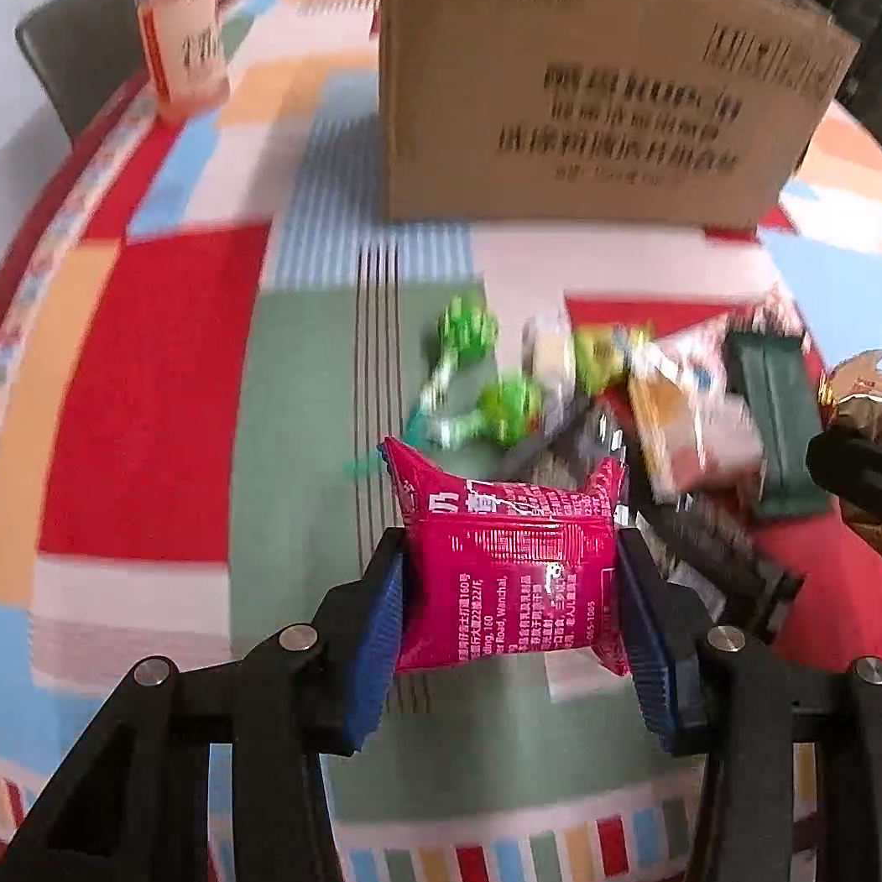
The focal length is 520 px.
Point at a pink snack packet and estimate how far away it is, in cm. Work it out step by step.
Pixel: (514, 566)
Edge pixels: (411, 554), (614, 558)
Size in pixels = sqrt((614 - 411)^2 + (558 - 554)^2) = 203 px
Physical size: about 4.3 cm
Depth = focal length * physical size / size in pixels = 520 * 4.3 / 203 = 11.0 cm
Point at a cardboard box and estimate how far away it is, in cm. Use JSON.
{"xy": [566, 73], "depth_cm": 18.6}
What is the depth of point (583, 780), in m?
0.144
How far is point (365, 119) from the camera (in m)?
0.307
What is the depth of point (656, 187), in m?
0.253
